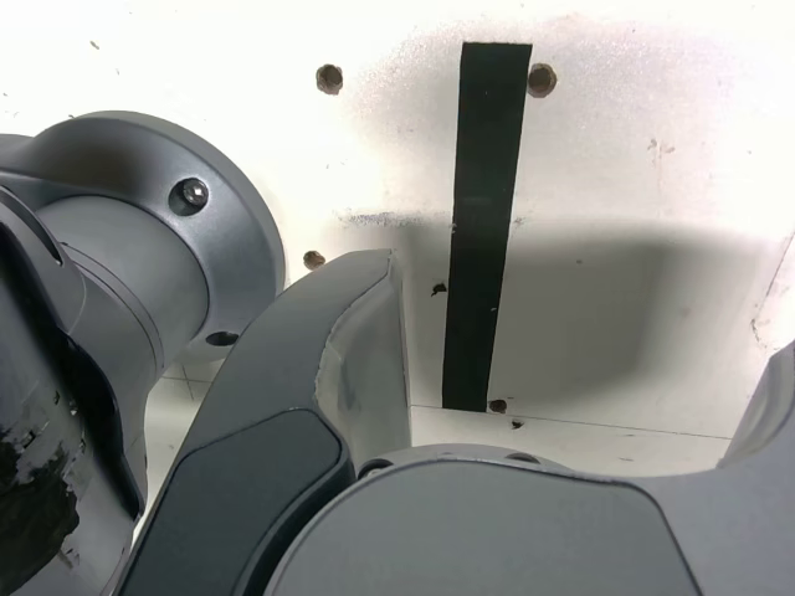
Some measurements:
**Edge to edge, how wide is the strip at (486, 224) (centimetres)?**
2.0 cm.

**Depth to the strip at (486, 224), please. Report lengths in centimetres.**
17.1 cm.

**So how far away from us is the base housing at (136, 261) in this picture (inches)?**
5.8 in.

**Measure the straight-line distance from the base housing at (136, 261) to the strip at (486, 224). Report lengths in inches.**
4.5 in.

